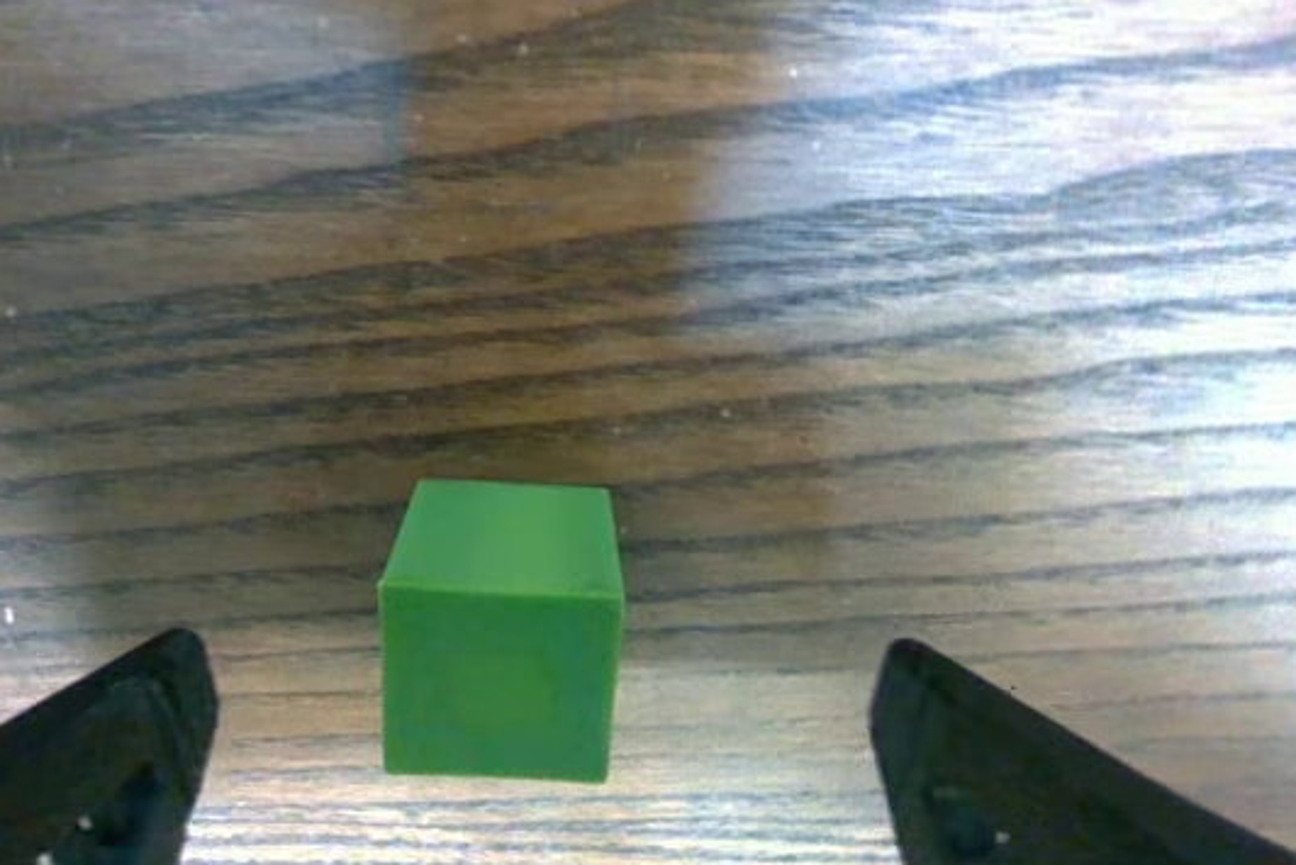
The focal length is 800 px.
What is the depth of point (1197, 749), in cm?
12.3
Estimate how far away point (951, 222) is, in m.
0.094
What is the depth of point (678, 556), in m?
0.111
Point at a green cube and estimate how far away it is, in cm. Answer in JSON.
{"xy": [503, 627], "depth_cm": 8.4}
